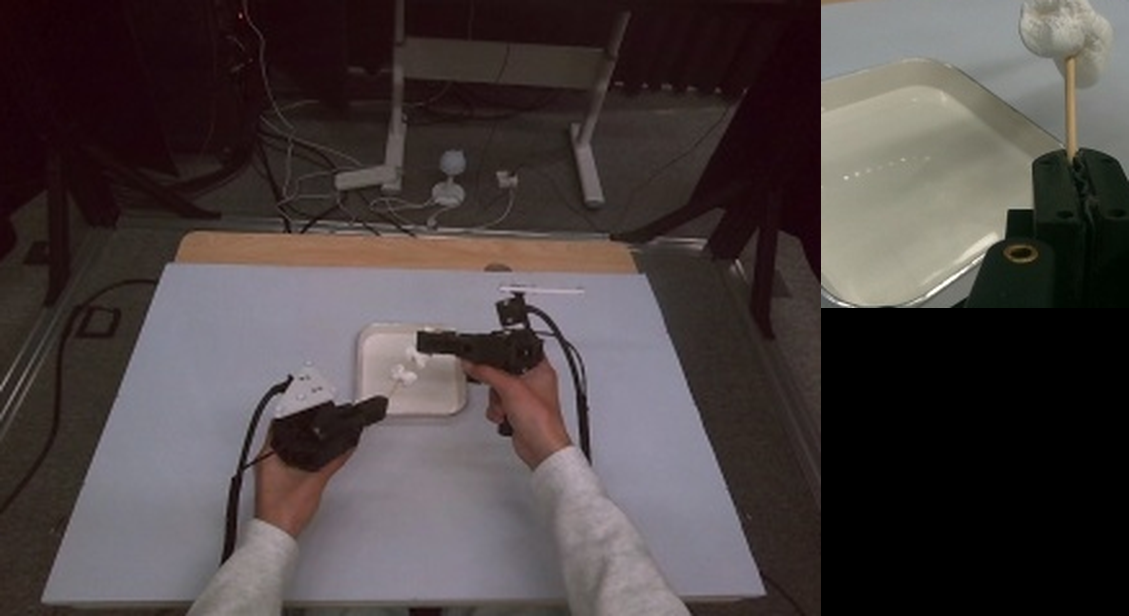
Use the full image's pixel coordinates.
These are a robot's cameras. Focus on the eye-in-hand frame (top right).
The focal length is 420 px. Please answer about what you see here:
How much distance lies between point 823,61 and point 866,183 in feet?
0.413

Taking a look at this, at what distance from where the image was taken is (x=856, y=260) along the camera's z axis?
19.4 centimetres

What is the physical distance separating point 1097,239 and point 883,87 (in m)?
0.235

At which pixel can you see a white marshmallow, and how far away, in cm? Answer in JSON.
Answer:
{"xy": [1064, 28], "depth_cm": 10.4}

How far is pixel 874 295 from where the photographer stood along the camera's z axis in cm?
18.2

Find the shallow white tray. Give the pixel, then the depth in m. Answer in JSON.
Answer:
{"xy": [874, 173], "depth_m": 0.235}

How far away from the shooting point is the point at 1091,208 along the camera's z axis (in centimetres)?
8.2

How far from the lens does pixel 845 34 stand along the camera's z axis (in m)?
0.346

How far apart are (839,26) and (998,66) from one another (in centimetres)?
13.0

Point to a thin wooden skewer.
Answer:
(1067, 103)

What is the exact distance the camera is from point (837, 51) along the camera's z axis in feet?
1.069

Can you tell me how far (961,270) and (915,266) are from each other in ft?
0.084

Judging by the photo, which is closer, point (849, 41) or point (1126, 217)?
point (1126, 217)

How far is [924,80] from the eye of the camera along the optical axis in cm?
30.1

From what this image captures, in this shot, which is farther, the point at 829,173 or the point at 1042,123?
the point at 1042,123

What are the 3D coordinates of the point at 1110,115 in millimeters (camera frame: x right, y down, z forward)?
(104, -30, 314)

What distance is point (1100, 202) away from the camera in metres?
0.080

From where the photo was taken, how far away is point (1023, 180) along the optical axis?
24.4 cm

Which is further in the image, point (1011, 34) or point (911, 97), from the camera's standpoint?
point (1011, 34)

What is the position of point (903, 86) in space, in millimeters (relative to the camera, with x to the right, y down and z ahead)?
(-47, -46, 296)
